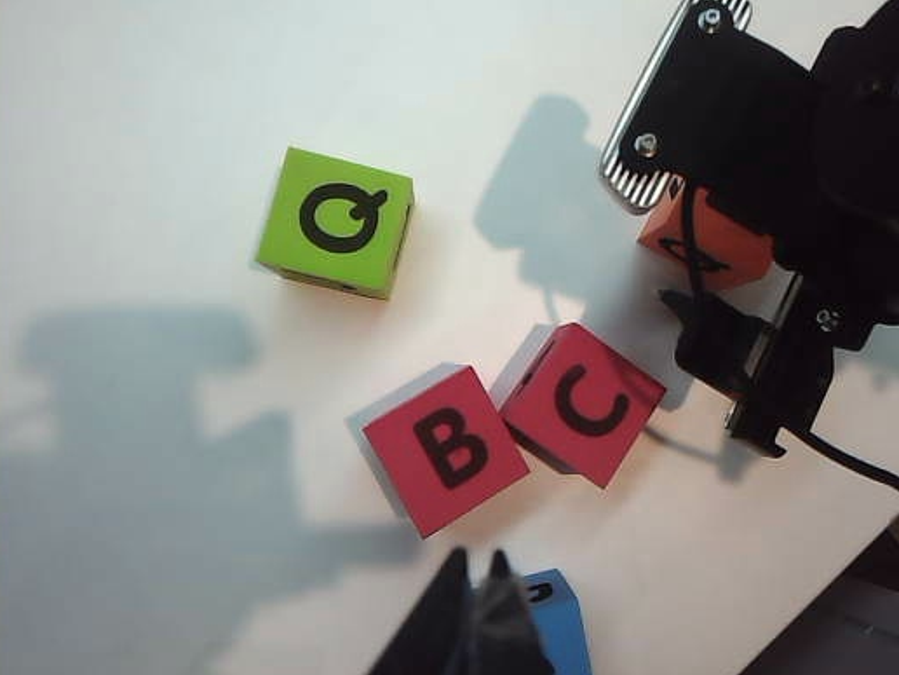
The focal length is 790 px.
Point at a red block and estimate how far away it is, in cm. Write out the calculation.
Pixel: (446, 452)
Endpoints: (415, 398), (478, 505)
Apparent size = sqrt((478 - 415)^2 + (505 - 398)^2) = 124 px
Physical size ≈ 5.0 cm
Depth = focal length * physical size / apparent size = 790 * 5.0 / 124 = 31.9 cm
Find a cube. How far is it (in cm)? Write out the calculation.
Pixel: (335, 231)
Endpoints: (271, 207), (402, 240)
Apparent size = sqrt((402 - 271)^2 + (240 - 207)^2) = 135 px
Physical size ≈ 5.4 cm
Depth = focal length * physical size / apparent size = 790 * 5.4 / 135 = 31.6 cm
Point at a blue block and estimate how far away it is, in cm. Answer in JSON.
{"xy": [556, 609], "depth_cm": 31.8}
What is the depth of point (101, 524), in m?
0.344
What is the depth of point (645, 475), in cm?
38.2
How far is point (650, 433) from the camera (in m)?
0.385
